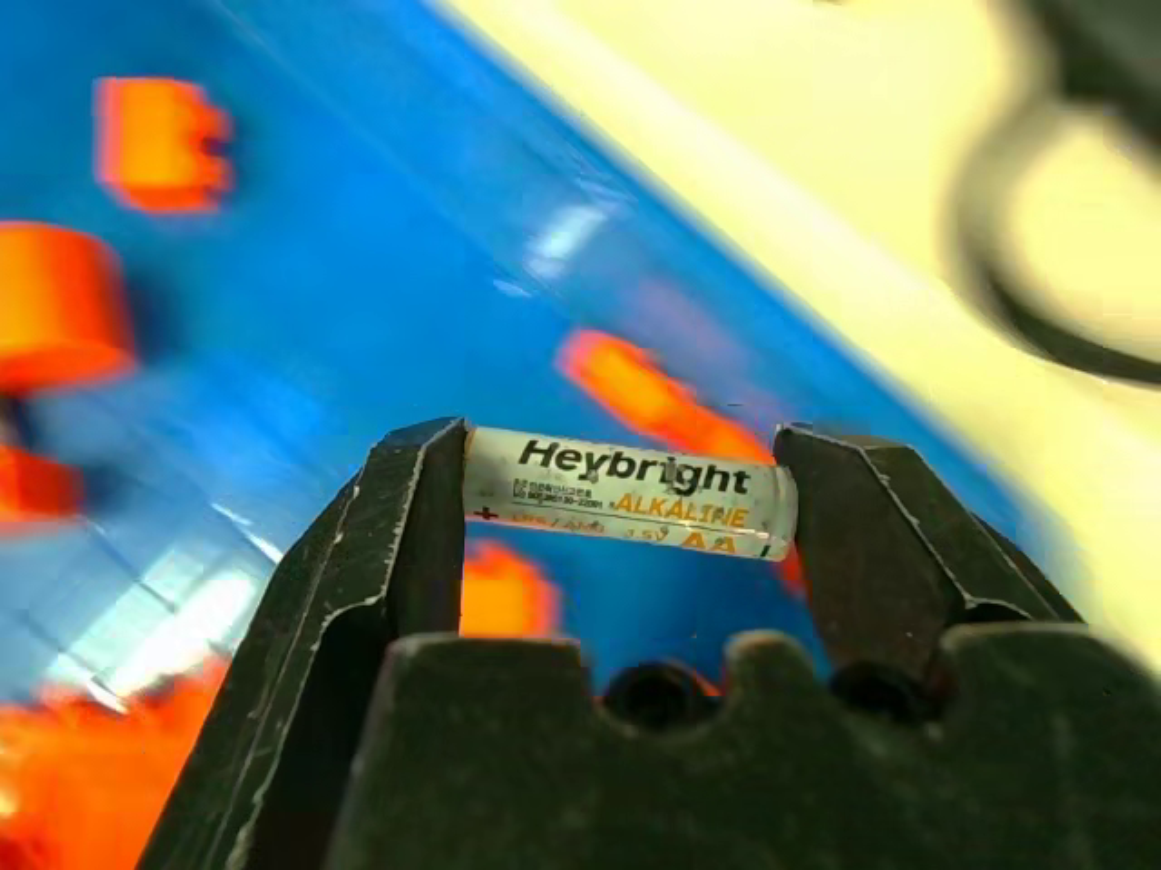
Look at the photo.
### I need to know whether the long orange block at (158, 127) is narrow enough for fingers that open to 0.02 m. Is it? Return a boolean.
False

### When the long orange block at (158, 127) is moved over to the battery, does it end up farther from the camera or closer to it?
Closer.

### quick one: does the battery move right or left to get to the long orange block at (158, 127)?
Left.

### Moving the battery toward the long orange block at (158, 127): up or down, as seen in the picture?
Up.

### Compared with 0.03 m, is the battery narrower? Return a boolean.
True

